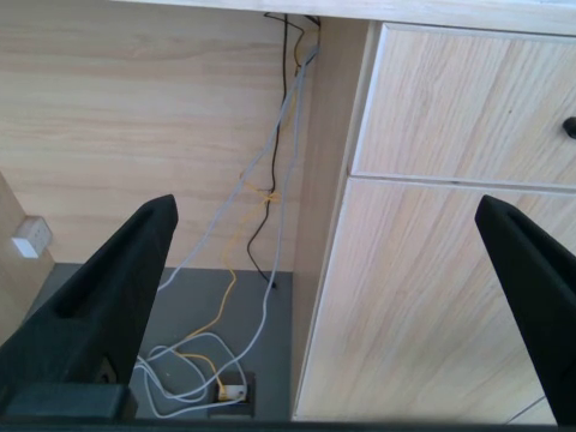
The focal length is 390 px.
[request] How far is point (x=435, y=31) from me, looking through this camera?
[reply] Roughly 23.2 cm.
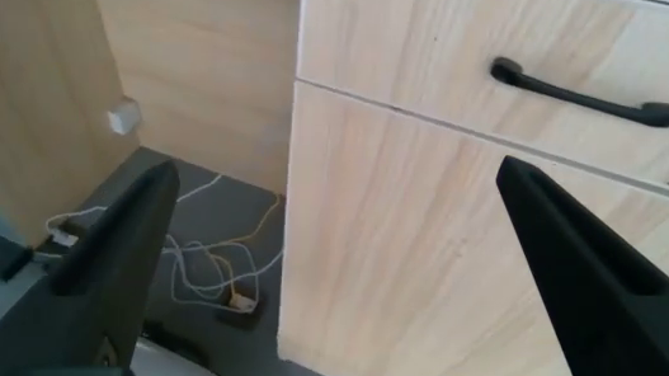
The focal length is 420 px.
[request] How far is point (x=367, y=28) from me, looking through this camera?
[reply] Roughly 33.3 cm.
